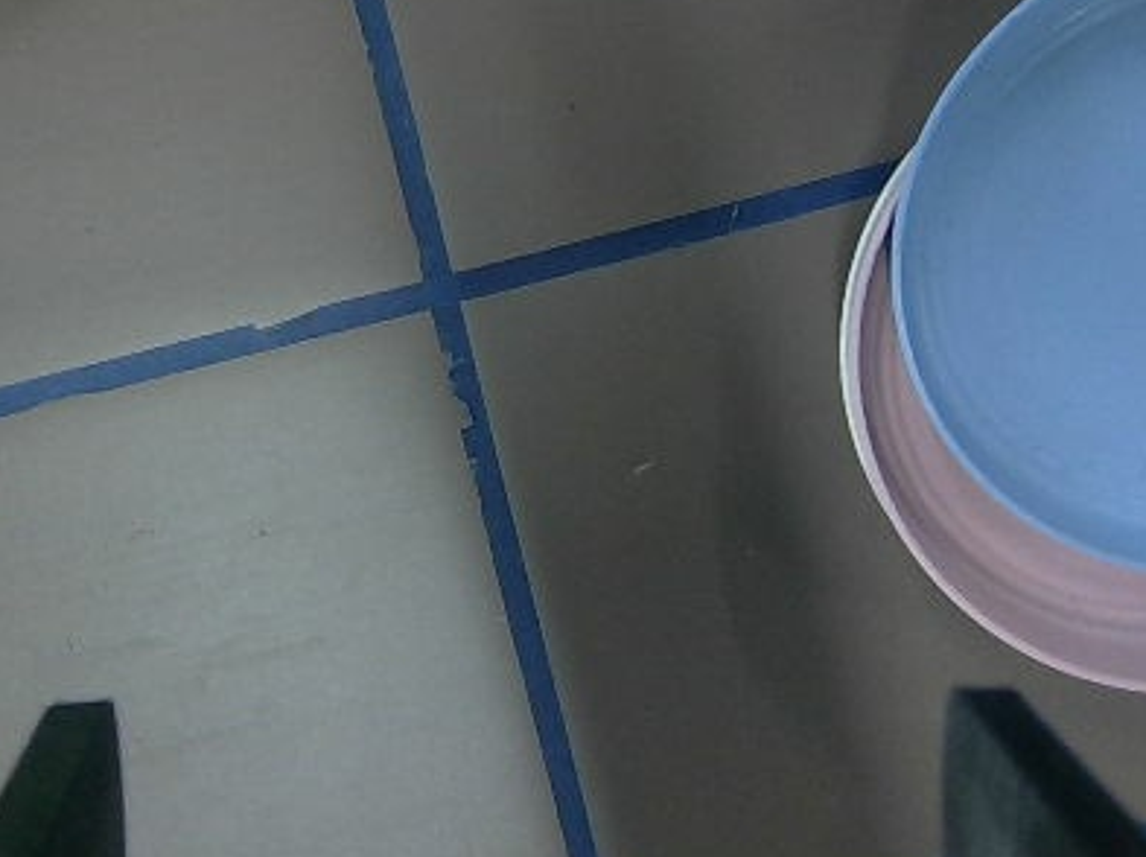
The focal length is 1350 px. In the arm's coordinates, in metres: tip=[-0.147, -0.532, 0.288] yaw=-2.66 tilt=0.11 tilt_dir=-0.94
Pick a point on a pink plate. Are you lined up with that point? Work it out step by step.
Pink plate: pixel (1121, 628)
Spot straight below the gripper: (479, 411)
Offset right in the image ≈ 0.206 m
Offset up in the image ≈ -0.072 m
Image right, in the arm's axes = (cos(yaw), sin(yaw)) = (cos(-2.66), sin(-2.66)) = (-0.886, -0.463)
Image up, in the arm's axes = (-sin(yaw), cos(yaw)) = (0.463, -0.886)
Move = offset right × image right + offset up × image up = 0.206 × (-0.886, -0.463) + (-0.072) × (0.463, -0.886) = (-0.216, -0.032) m
New position = tip + move = (-0.147, -0.532) + (-0.216, -0.032) = (-0.363, -0.564) m
Length of the move = √((-0.216)² + (-0.032)²) = 0.218 m
Lined up (within 0.02 m)? 0.218 ≥ 0.02, so no
